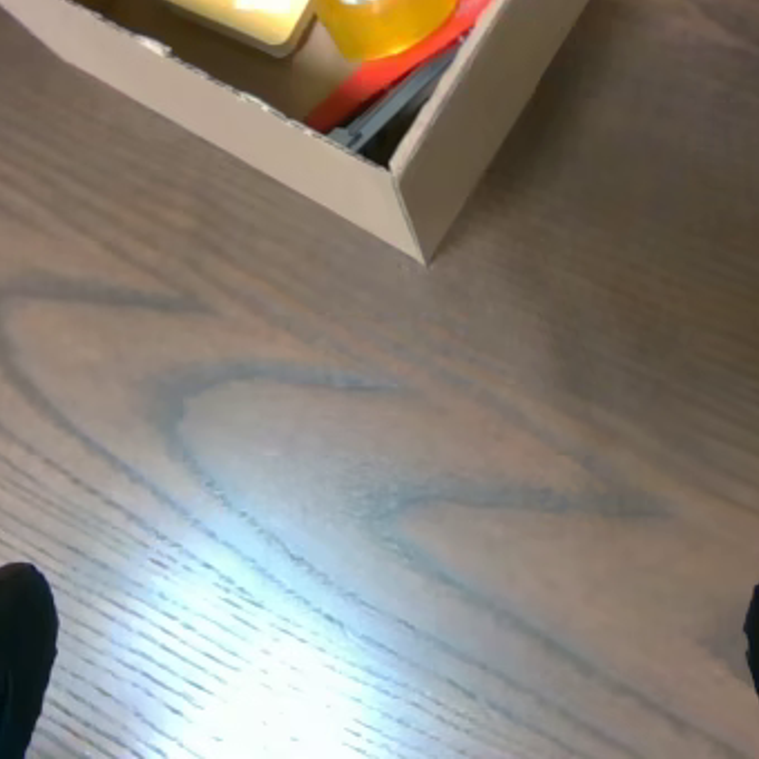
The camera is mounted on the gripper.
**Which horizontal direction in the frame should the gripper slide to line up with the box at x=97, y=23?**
left

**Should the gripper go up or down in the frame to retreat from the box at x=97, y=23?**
down

